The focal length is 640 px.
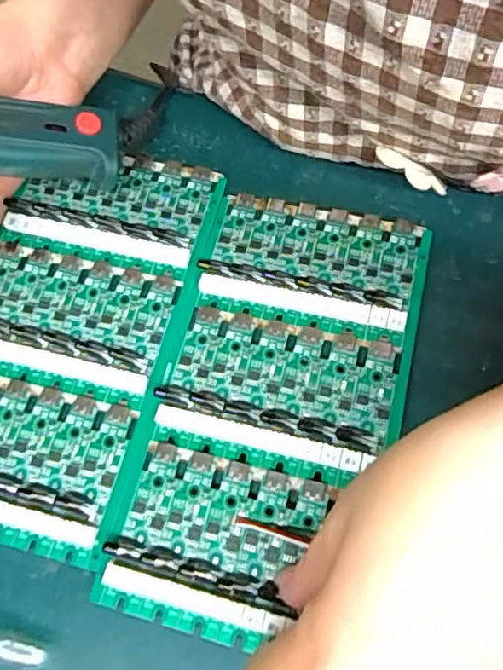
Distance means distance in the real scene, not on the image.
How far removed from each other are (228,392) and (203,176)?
4.53 inches

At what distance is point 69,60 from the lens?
0.992 ft

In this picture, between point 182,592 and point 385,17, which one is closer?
point 385,17

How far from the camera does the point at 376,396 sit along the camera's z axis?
27.9cm

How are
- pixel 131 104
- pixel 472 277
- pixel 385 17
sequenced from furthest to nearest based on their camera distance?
pixel 131 104 → pixel 472 277 → pixel 385 17

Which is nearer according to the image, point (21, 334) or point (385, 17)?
point (385, 17)

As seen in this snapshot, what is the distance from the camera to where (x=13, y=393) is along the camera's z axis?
0.298m

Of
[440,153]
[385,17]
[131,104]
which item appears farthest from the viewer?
[131,104]

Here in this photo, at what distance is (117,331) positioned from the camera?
0.305 meters

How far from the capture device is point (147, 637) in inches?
10.47

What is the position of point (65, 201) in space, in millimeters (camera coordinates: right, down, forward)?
(-96, -69, 327)

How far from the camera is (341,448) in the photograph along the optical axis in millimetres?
269

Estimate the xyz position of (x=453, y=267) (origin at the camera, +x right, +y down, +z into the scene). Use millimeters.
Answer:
(97, -33, 303)

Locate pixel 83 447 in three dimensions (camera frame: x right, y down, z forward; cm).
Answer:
(-7.2, 4.7, 28.9)

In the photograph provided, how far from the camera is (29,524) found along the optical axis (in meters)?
0.279

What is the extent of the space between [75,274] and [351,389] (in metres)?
0.143

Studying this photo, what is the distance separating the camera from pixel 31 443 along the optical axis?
29.1cm

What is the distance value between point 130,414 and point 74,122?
0.139m

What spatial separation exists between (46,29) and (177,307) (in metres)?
0.146

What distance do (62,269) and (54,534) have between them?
11.9cm

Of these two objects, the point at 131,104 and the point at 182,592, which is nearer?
the point at 182,592

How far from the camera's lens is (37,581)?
0.277 meters

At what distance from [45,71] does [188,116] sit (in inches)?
3.10
